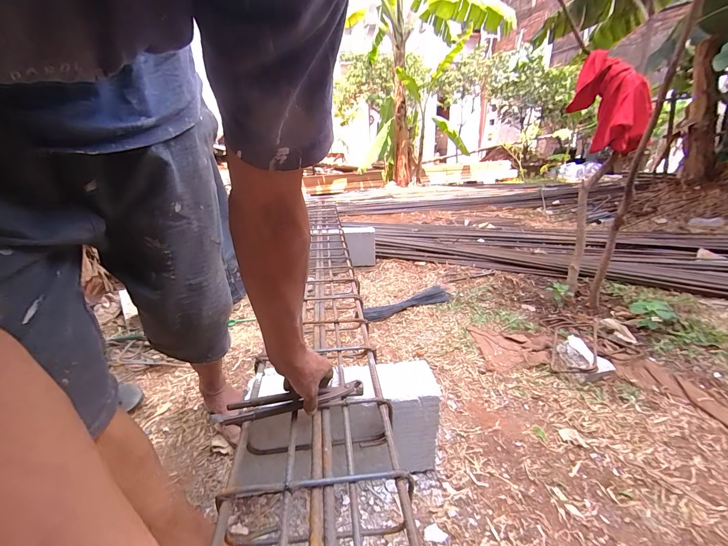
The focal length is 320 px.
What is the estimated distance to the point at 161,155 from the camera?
0.37 metres

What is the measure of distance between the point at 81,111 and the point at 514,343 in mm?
1093

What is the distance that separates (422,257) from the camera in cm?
170.3

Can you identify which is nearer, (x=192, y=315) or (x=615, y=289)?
(x=192, y=315)

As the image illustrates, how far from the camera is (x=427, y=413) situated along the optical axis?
573mm

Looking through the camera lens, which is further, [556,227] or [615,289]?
[556,227]

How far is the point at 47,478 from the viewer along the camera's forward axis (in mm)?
174

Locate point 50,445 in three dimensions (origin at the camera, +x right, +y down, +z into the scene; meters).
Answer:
(-0.180, 0.099, 0.181)

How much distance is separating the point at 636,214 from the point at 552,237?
841 mm

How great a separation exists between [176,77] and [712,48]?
2.75 m

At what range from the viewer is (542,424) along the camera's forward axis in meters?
0.73

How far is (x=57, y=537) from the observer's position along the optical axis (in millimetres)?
168

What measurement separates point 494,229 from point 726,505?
181.0 centimetres

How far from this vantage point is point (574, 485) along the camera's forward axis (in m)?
0.59

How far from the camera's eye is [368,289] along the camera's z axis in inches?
56.92

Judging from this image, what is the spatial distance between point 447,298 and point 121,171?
3.862 ft

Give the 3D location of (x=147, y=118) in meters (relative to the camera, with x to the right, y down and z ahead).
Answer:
(-0.243, -0.173, 0.354)

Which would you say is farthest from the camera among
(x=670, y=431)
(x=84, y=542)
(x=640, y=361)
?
(x=640, y=361)

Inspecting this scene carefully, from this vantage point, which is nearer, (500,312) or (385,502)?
(385,502)

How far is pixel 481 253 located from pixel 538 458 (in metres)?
1.27

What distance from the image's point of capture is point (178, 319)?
1.495 feet

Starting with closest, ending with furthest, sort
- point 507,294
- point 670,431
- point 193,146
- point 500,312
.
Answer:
point 193,146
point 670,431
point 500,312
point 507,294

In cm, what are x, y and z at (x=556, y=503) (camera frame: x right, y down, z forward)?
(34.3, 41.1, 56.2)
